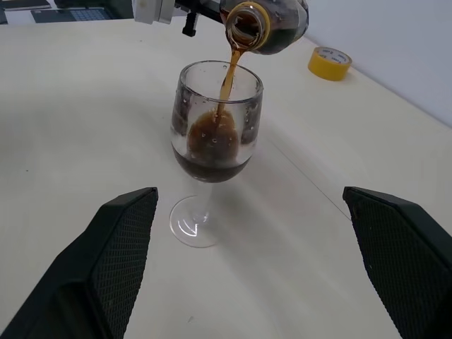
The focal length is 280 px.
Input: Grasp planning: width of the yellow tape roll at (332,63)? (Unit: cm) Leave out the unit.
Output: 8.7
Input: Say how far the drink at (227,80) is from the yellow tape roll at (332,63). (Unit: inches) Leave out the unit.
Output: 18.6
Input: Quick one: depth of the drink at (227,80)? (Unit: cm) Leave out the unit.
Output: 20.7
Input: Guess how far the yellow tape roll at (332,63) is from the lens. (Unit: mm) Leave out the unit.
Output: 589
